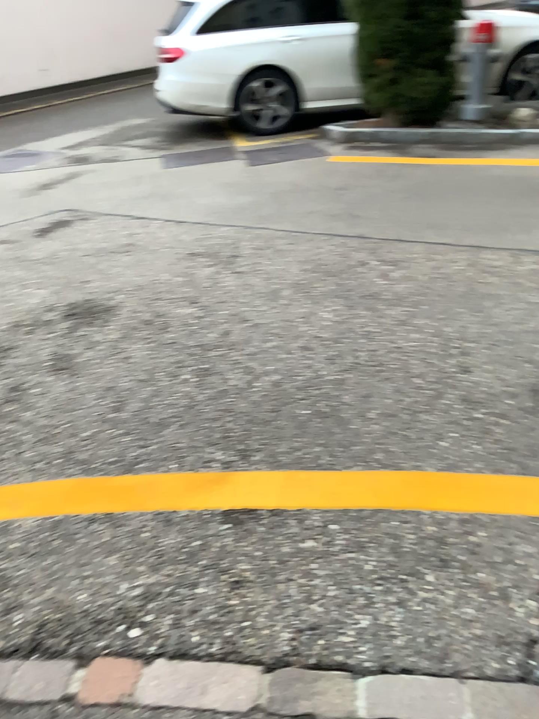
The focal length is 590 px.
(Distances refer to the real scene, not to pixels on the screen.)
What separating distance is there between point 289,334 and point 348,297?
42 cm

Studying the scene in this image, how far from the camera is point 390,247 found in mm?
3322

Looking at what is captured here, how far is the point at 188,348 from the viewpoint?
2.60 meters

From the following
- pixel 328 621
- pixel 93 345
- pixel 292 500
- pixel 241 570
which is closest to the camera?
pixel 328 621

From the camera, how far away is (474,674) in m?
1.28

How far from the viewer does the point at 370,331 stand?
256cm

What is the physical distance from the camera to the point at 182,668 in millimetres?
1356

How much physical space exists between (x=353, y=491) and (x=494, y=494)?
40 cm

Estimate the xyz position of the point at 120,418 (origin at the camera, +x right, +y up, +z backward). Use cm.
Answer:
(-55, -25, -222)

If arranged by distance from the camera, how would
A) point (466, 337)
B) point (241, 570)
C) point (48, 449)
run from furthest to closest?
point (466, 337)
point (48, 449)
point (241, 570)

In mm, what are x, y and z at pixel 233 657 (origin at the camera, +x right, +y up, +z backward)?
(-82, -707, -1374)

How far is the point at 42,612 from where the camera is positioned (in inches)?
60.2

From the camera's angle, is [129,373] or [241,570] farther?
[129,373]

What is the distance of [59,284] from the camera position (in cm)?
342

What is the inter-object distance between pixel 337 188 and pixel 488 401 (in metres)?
2.72

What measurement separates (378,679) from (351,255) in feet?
7.74

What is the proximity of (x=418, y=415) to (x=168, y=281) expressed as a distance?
5.64ft

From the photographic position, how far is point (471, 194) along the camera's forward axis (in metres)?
4.00

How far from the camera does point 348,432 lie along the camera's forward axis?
2.02 metres

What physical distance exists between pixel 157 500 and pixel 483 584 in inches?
37.6

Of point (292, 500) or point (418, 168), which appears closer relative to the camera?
point (292, 500)

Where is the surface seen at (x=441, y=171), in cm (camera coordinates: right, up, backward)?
(132, 138, -453)

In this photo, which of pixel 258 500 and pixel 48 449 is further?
pixel 48 449
